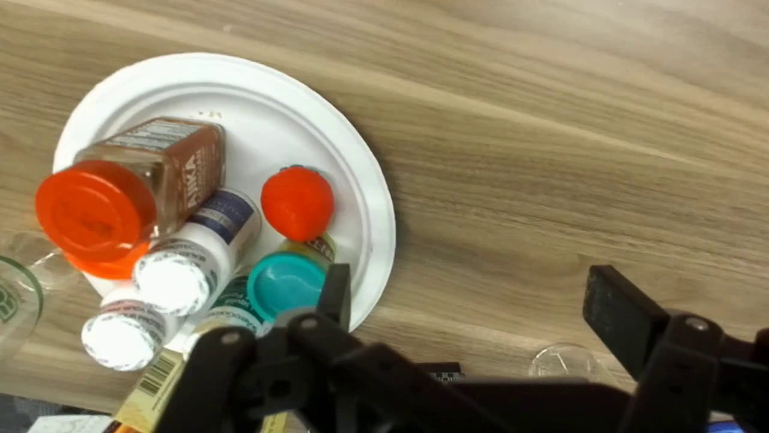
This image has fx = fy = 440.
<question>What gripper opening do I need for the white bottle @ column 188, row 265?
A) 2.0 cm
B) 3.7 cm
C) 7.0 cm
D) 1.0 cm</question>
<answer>B) 3.7 cm</answer>
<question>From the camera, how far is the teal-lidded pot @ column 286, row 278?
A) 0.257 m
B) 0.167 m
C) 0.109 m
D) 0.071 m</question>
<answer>A) 0.257 m</answer>
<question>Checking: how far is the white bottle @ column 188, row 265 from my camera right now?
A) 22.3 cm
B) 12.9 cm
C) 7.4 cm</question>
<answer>A) 22.3 cm</answer>
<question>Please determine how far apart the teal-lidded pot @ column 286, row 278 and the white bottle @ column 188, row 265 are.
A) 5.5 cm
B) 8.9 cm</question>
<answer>A) 5.5 cm</answer>
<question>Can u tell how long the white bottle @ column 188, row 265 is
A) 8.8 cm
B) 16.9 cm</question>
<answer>A) 8.8 cm</answer>
